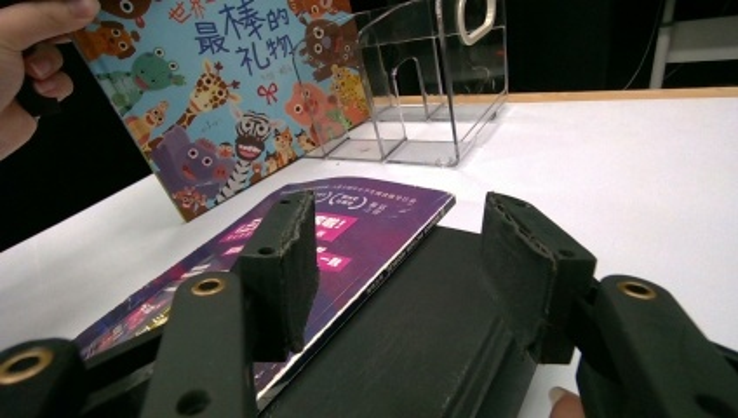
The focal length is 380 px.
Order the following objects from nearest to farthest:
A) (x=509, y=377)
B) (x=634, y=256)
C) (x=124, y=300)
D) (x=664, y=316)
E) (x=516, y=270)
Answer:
(x=664, y=316)
(x=516, y=270)
(x=509, y=377)
(x=634, y=256)
(x=124, y=300)

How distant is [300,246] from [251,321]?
0.021 metres

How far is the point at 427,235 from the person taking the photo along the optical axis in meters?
0.204

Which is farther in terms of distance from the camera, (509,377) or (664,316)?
(509,377)

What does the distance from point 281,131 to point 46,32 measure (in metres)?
0.209

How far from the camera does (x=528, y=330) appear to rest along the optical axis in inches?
3.18

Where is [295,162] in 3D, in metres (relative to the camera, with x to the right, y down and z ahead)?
(-0.085, -0.053, 0.438)

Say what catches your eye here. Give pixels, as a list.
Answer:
- organizer (418, 96)

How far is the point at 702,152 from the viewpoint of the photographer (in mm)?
266

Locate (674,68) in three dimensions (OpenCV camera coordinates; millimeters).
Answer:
(1251, -572, 1532)

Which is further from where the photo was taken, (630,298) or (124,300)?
(124,300)

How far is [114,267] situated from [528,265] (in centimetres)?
37.5

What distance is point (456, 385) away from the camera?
132mm

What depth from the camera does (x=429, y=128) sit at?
0.421 metres

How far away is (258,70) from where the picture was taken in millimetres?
392

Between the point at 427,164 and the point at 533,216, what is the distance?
0.882 feet

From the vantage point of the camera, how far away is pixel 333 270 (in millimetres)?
193

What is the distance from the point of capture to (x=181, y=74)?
34.6 cm
